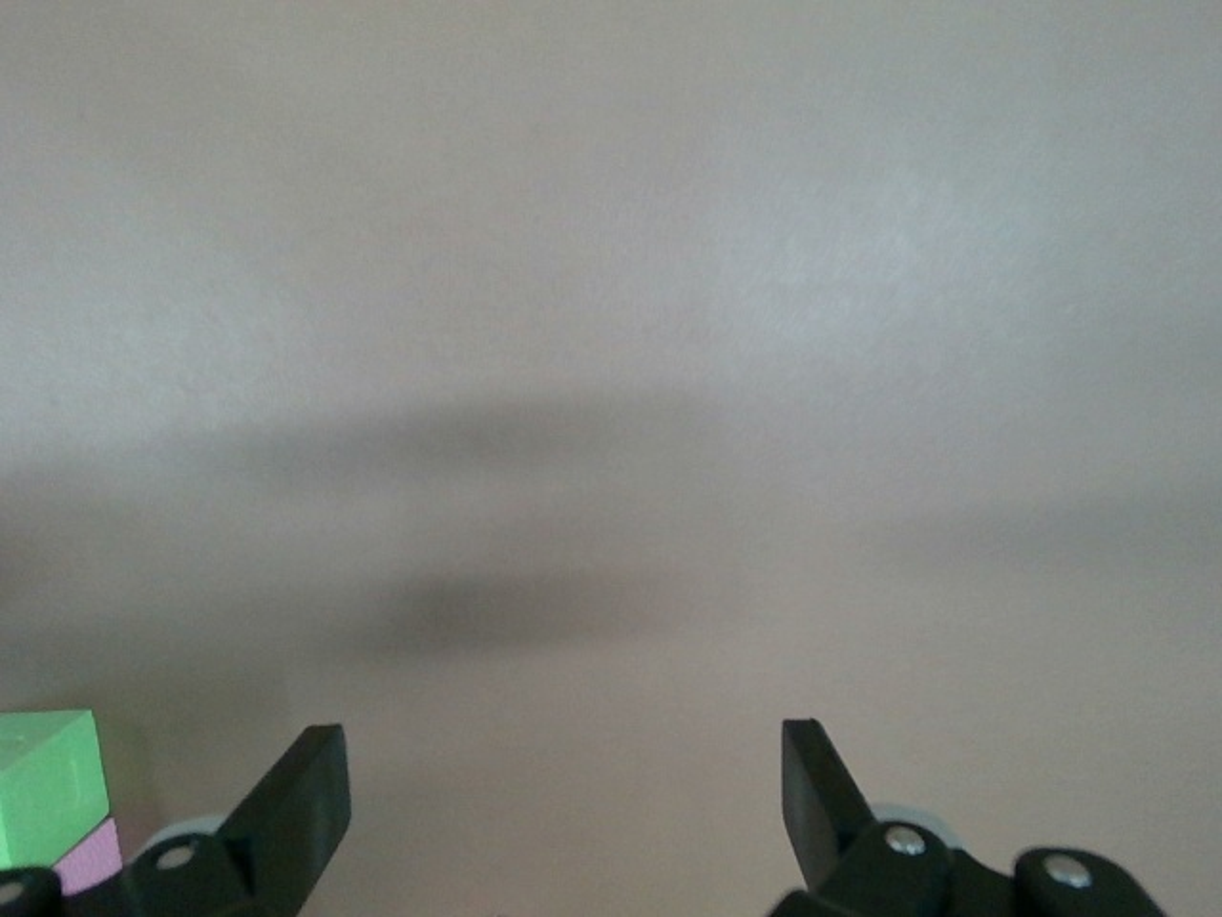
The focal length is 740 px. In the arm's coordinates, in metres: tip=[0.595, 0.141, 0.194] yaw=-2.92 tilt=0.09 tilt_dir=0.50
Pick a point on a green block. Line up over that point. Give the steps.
Green block: at (52, 782)
Where the gripper would land: (623, 528)
Error right in the image ≈ -0.281 m
Error up in the image ≈ -0.122 m
Image right, in the arm's axes = (cos(yaw), sin(yaw)) = (cos(-2.92), sin(-2.92)) = (-0.976, -0.220)
Image up, in the arm's axes = (-sin(yaw), cos(yaw)) = (0.220, -0.976)
Move = error right × image right + error up × image up = -0.281 × (-0.976, -0.220) + (-0.122) × (0.220, -0.976) = (0.247, 0.181) m
Goal = tip + move = (0.595, 0.141) + (0.247, 0.181) = (0.842, 0.322) m
Distance to move = √(0.247² + 0.181²) = 0.306 m
Lined up to begin with (within 0.02 m)? 0.306 ≥ 0.02, so no
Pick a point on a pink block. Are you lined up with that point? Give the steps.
Pink block: at (96, 858)
Where the gripper would land: (623, 528)
Error right in the image ≈ -0.281 m
Error up in the image ≈ -0.178 m
Image right, in the arm's axes = (cos(yaw), sin(yaw)) = (cos(-2.92), sin(-2.92)) = (-0.976, -0.220)
Image up, in the arm's axes = (-sin(yaw), cos(yaw)) = (0.220, -0.976)
Move = error right × image right + error up × image up = -0.281 × (-0.976, -0.220) + (-0.178) × (0.220, -0.976) = (0.235, 0.236) m
Goal = tip + move = (0.595, 0.141) + (0.235, 0.236) = (0.830, 0.377) m
Distance to move = √(0.235² + 0.236²) = 0.333 m
Lined up (within 0.02 m)? 0.333 ≥ 0.02, so no
